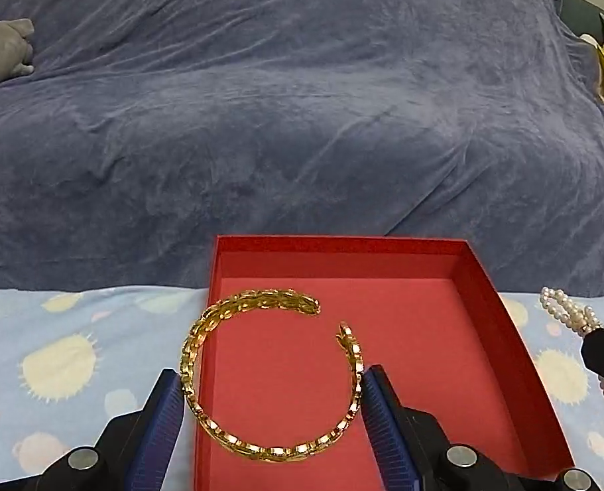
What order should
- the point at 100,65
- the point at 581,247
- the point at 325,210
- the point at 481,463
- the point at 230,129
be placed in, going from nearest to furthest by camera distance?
1. the point at 481,463
2. the point at 230,129
3. the point at 325,210
4. the point at 581,247
5. the point at 100,65

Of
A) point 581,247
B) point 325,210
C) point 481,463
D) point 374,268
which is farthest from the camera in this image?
point 581,247

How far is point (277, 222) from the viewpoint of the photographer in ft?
2.514

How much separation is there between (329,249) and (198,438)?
0.211m

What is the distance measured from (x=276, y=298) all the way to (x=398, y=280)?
0.277 meters

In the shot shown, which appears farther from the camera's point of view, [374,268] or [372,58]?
[372,58]

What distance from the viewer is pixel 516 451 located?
0.836 feet

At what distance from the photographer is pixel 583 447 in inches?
10.16

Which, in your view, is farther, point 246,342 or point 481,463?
point 246,342

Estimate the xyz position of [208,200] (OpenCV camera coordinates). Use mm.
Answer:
(-170, -83, 739)

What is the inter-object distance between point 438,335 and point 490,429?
0.099 m

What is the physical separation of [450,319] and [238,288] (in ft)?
0.652

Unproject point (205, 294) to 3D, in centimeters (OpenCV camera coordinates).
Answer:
(-8.6, 4.4, 35.8)

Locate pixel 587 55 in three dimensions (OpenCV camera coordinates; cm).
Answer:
(101.3, -68.9, 108.1)

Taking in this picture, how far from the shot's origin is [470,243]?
816 mm

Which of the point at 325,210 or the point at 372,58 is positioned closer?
the point at 325,210

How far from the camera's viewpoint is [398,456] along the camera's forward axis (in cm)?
7.9

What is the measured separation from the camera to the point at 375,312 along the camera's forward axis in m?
0.362

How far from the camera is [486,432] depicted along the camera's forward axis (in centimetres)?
26.9

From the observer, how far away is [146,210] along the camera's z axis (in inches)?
28.87

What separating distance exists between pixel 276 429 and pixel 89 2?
4.229 feet

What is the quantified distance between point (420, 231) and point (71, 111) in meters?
0.741

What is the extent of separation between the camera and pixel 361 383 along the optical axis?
0.116 m
